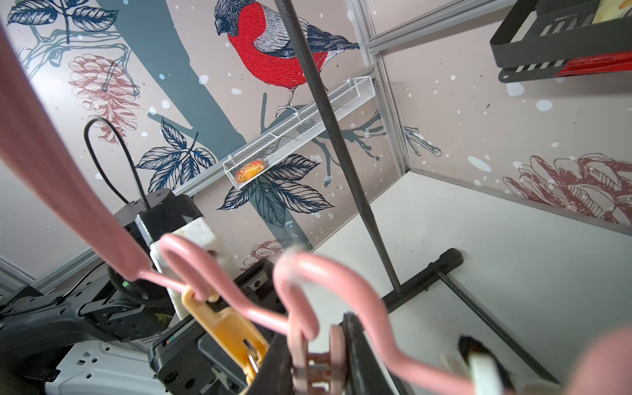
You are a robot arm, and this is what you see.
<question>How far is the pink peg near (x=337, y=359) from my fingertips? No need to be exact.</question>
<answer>2 centimetres</answer>
